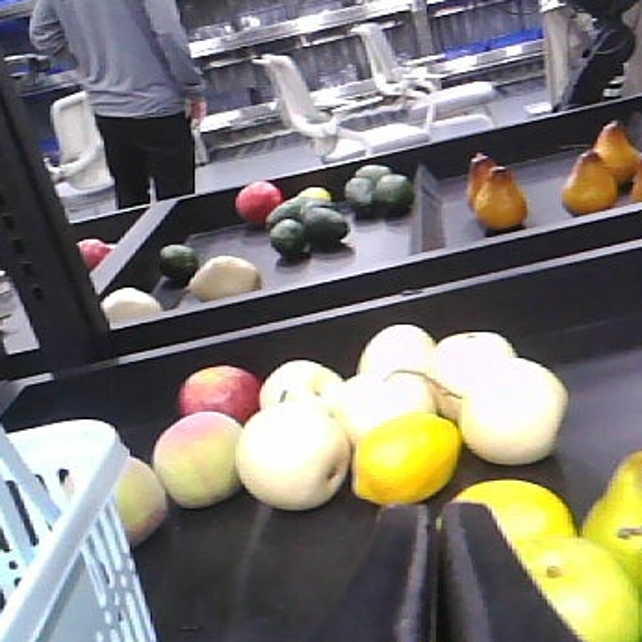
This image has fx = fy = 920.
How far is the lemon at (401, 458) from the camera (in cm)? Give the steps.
Physical size ~ 7.7 cm
Opposite edges: (355, 458), (459, 458)
Apparent size = 459 - 355 = 104 px
Depth = focal length * physical size / apparent size = 920 * 7.7 / 104 = 68.1 cm
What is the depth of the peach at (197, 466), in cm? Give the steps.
Physical size ~ 7.8 cm
Opposite edges: (197, 412), (197, 507)
Apparent size = 507 - 412 = 95 px
Depth = focal length * physical size / apparent size = 920 * 7.8 / 95 = 75.5 cm
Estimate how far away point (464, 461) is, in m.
0.715
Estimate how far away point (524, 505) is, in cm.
54.8
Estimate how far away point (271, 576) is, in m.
0.636
